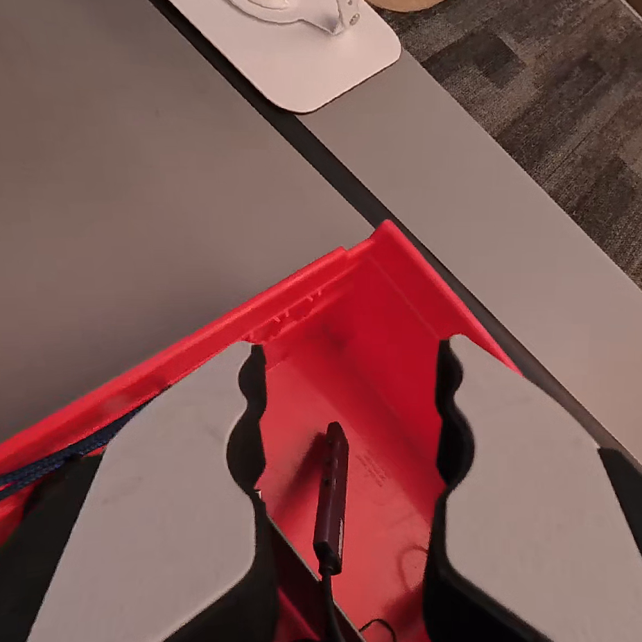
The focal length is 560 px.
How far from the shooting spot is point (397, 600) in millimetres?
315

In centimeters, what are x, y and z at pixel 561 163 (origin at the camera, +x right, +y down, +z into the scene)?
(75.7, -47.0, 174.5)

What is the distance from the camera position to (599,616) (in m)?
0.062

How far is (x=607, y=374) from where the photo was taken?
45.0cm

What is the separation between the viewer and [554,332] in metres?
0.450

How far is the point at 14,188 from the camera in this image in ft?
1.186

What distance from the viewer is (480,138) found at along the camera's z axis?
20.66 inches

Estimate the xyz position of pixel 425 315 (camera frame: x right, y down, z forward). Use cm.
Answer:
(6.0, -0.1, 31.0)

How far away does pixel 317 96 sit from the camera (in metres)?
0.474

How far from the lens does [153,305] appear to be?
35.5 centimetres

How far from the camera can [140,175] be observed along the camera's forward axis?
39.3 cm
